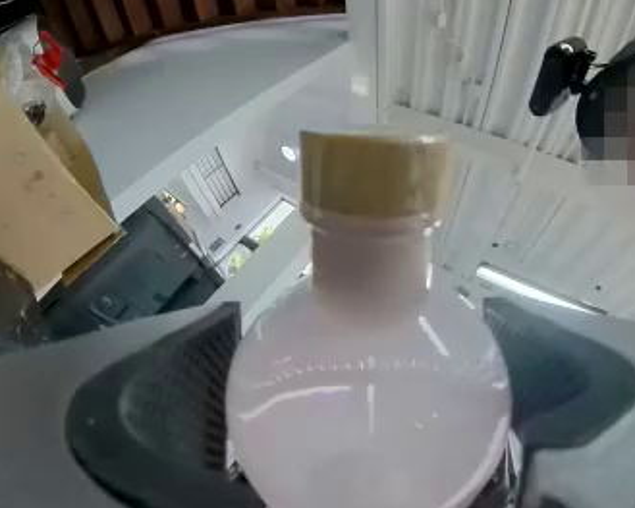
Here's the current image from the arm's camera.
**Question:** From this vantage point, how far off is point (292,31)?
**Answer:** around 1.60 m

**Question:** Verify: point (365,107) has smaller depth from the camera than point (547,182). Answer yes or no.
**Answer:** no

**Question:** At what distance from the camera does point (597,259) appear?
**Answer:** around 1.73 m

**Question:** Is point (190,107) less than 3 m out from the lens? Answer yes or no.
**Answer:** yes

**Question:** closest to cam between point (246,371) and point (219,292)?
**Answer:** point (246,371)

**Question:** Distance between point (547,182) and point (219,292) please
**Answer:** around 2.04 m

**Question:** Measure point (190,107) to point (246,371), straight line.
**Answer:** around 1.45 m

**Question:** Find the distance between point (597,259) and point (292,31).
**Answer:** around 2.91 m

